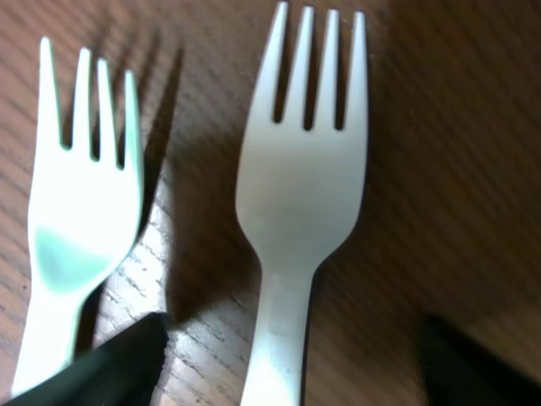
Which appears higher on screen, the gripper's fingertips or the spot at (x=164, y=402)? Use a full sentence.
The gripper's fingertips are higher in the 2D image.

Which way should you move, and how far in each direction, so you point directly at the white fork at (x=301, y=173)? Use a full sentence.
In the wrist camera view, aligning the jaws with the white fork at (x=301, y=173) takes a move of 0 cm right and 4 cm up.

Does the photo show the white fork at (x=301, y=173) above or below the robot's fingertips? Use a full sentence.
In the photo, the white fork at (x=301, y=173) is above the robot's fingertips.

